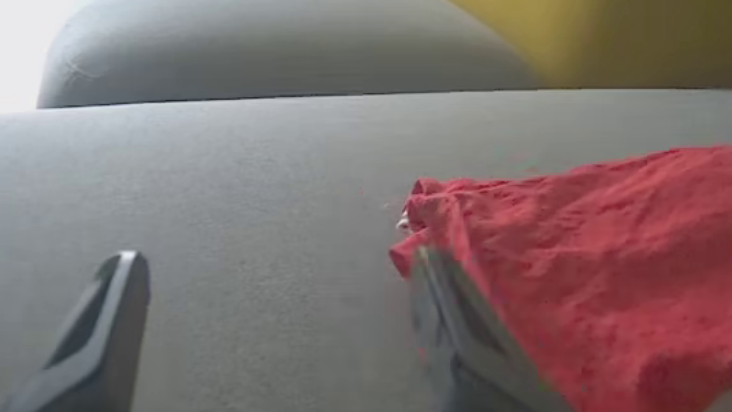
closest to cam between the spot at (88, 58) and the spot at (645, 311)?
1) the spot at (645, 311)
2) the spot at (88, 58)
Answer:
1
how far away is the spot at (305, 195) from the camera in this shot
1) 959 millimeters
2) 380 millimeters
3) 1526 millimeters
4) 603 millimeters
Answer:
2
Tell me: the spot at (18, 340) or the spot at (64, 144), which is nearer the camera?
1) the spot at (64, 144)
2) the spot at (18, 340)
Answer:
2
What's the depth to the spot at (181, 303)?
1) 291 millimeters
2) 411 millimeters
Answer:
1
